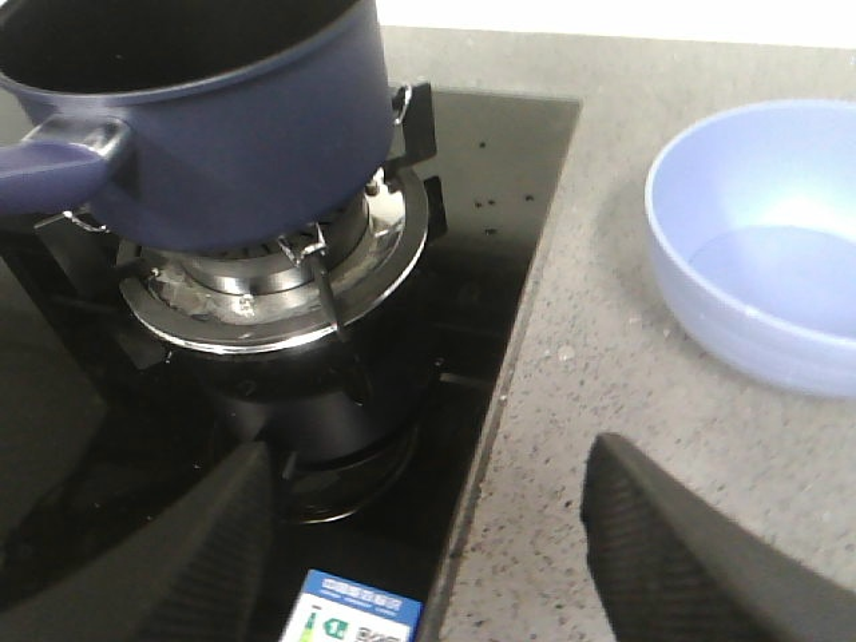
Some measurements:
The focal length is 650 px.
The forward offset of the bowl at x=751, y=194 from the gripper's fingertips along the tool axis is 22.3 centimetres.
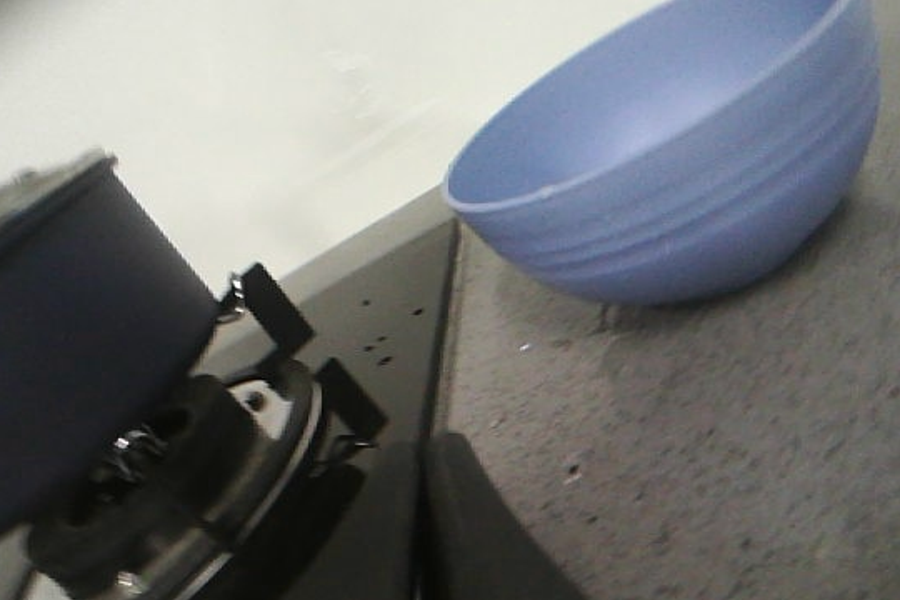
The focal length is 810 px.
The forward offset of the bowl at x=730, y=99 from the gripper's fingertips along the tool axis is 10.6 centimetres.
